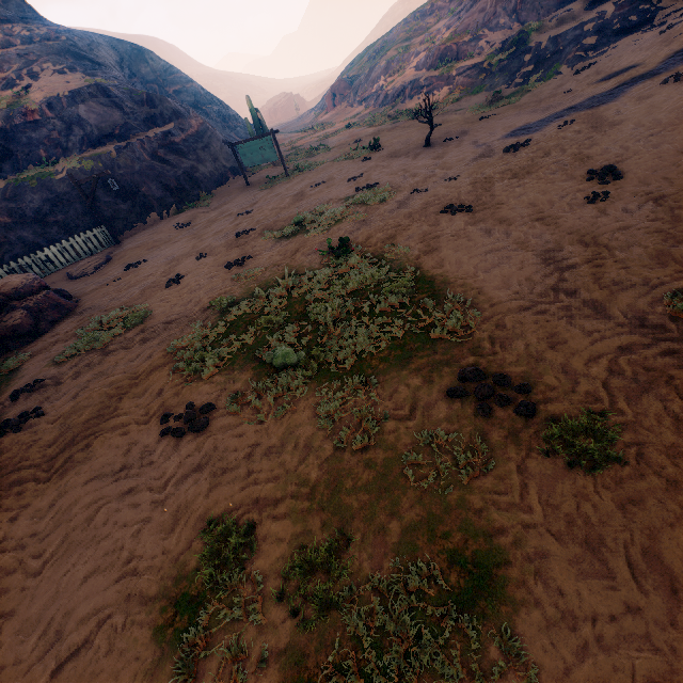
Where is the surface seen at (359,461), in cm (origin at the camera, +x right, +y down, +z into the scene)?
(19, 130, 370)

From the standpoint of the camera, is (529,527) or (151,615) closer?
(529,527)

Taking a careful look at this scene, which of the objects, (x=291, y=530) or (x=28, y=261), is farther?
(x=28, y=261)

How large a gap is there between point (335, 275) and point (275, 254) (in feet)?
9.25

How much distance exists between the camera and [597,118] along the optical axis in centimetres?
973

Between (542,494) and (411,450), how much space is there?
1.20 metres

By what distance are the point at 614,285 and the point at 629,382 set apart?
6.22ft

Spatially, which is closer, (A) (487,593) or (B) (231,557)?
(A) (487,593)

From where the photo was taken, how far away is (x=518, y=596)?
2465mm

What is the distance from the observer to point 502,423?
3.57m

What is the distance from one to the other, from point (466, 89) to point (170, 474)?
26.8m

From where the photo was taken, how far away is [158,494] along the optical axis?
13.4 feet

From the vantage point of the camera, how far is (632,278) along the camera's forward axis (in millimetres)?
4738

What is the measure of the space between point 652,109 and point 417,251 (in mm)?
7780

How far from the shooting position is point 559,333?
4.34m

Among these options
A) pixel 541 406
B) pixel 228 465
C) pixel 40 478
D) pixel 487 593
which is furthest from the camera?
pixel 40 478

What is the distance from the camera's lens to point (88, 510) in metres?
4.18

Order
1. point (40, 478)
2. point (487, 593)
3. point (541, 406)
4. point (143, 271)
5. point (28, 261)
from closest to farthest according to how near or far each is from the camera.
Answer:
point (487, 593)
point (541, 406)
point (40, 478)
point (143, 271)
point (28, 261)

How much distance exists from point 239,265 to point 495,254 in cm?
649

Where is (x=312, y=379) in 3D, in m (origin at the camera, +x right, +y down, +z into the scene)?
(-0.43, 0.55, 4.95)

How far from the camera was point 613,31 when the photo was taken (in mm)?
15078

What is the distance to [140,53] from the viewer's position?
3356 centimetres

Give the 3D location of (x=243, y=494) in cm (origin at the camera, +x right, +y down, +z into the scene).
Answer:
(-108, 169, 377)
